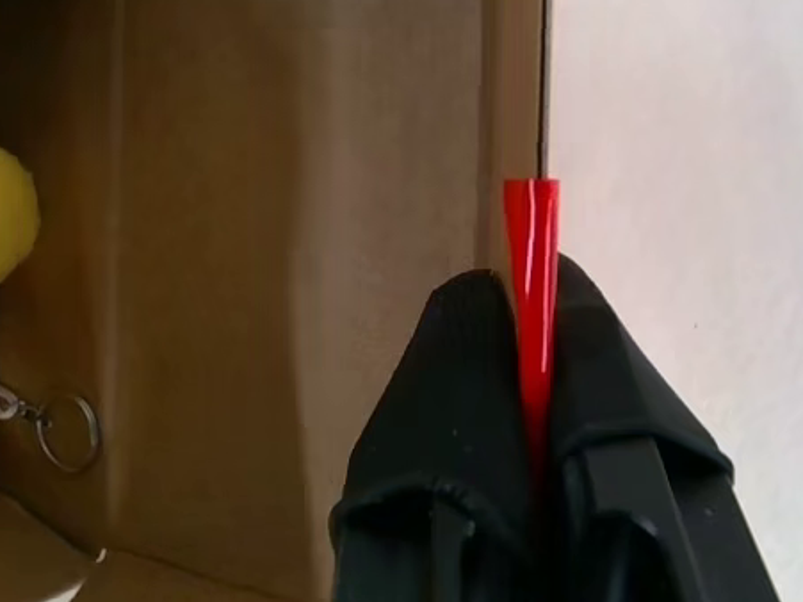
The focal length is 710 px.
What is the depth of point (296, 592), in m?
0.174
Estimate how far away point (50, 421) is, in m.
0.204
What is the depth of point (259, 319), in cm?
18.3
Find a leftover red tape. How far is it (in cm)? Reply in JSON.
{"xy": [533, 244], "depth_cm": 6.5}
